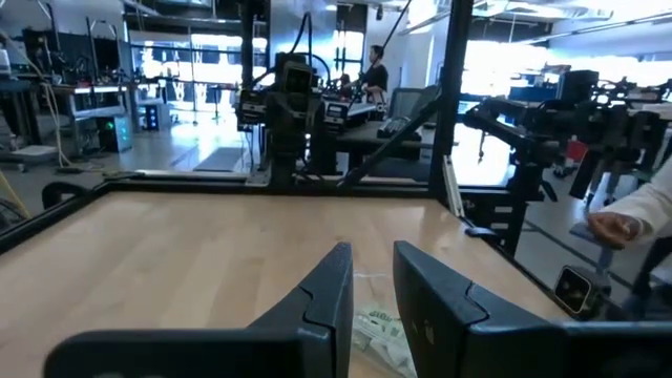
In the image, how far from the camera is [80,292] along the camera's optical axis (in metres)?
0.39

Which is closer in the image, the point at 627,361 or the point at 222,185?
the point at 627,361

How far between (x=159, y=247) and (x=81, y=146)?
193.41 inches

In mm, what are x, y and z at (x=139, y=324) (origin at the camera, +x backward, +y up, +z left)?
(-340, -133, 202)

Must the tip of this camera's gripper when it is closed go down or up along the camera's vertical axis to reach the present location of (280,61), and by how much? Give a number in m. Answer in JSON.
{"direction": "up", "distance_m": 0.253}

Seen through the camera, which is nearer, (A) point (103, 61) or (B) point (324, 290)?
(B) point (324, 290)

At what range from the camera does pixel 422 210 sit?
703mm

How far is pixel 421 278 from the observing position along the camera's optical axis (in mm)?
79

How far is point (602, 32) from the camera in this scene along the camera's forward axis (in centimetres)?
422.7

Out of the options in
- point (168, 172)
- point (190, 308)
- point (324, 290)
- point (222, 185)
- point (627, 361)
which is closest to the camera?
point (627, 361)

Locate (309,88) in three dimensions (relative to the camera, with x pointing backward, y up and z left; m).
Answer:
(-0.582, 0.178, 0.050)

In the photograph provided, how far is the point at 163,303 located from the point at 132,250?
0.499 ft

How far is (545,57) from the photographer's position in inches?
172.54

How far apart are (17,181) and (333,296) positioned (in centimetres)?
449.3

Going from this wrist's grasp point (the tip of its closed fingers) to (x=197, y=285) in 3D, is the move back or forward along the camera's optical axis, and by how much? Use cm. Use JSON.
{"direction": "forward", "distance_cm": 30.3}

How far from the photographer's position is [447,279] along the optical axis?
0.08m

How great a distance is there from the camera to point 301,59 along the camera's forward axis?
62.3cm

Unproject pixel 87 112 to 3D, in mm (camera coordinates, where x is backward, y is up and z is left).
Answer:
(-4153, 989, 3099)

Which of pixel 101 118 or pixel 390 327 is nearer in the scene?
pixel 390 327

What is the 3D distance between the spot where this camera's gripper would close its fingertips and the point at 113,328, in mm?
345

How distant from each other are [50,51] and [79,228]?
14.831 ft

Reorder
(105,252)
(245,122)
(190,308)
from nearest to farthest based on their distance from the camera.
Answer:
(190,308)
(105,252)
(245,122)

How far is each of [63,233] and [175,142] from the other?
478.8 cm

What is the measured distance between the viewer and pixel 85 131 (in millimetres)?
4376

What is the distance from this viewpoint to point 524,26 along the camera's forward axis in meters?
4.57

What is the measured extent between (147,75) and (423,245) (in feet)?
16.98

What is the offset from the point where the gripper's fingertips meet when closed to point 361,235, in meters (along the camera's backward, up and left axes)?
(-0.466, -0.053, -0.029)
